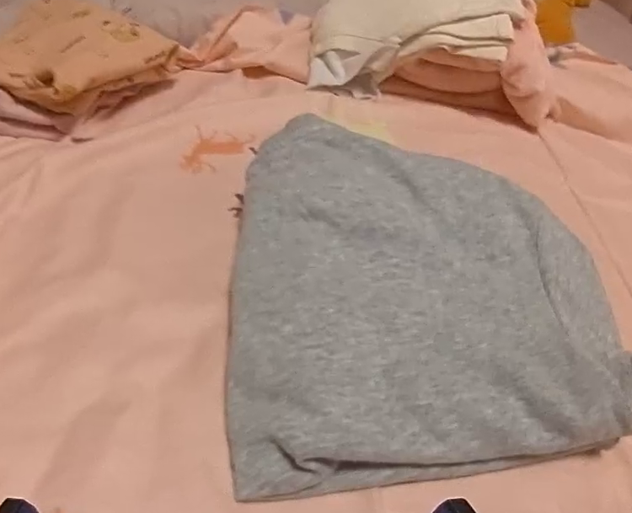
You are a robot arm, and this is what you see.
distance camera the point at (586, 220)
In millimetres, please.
451

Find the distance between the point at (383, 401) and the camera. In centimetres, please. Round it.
23

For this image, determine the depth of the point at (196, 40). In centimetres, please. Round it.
59

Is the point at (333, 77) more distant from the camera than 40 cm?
Yes

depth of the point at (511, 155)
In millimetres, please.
519

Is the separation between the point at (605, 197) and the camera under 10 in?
No

